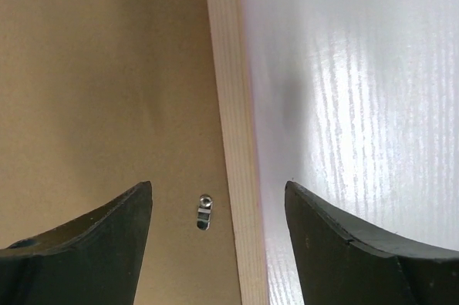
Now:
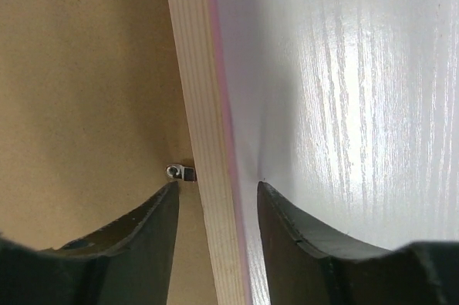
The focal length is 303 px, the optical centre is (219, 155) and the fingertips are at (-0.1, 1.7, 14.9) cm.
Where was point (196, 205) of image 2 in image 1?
[225, 230]
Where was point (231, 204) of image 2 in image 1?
[258, 230]
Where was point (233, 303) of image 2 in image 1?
out of view
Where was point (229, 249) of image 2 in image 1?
[255, 268]
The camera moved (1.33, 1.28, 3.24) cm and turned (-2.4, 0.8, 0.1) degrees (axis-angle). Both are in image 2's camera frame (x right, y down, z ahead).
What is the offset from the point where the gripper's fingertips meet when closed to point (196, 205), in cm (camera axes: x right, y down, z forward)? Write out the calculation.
In image 1: (225, 230)
Lens distortion: small
With the camera's turn undone = (225, 230) rotated by (2.4, -0.8, -0.1) degrees = (221, 217)
Parallax in x = 221 - 196 = 25 px
Pixels from centre = 221 - 219 = 2 px
Depth = (focal length × move right - pixels from centre × move ahead) / parallax = (303 × 1.33 - 2 × 3.24) / 25 = (402.99 - 6.48) / 25 = 396.51 / 25 = 15.9 cm
Right of the camera = (x - centre x) × depth / focal length = (196 - 219) × 15.9 / 303 = -1.2 cm
Down from the camera = (y - centre y) × depth / focal length = (205 - 155) × 15.9 / 303 = 2.6 cm
Offset = (right, down, depth) - fingertips = (-1.2, 2.6, 15.9) - (-0.1, 1.7, 14.9) = (-1.1, 0.9, 1.0) cm
Between the fingers? maybe
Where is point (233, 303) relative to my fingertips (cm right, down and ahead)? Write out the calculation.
In image 1: out of view, so can't triangulate
Depth by eye ≈ 17.5 cm
Right of the camera ≈ 0.8 cm
Down from the camera ≈ 8.7 cm
Offset = (right, down, depth) - fingertips = (0.8, 8.7, 17.5) - (-0.1, 1.7, 14.9) = (0.9, 7.0, 2.6) cm
Between the fingers? no
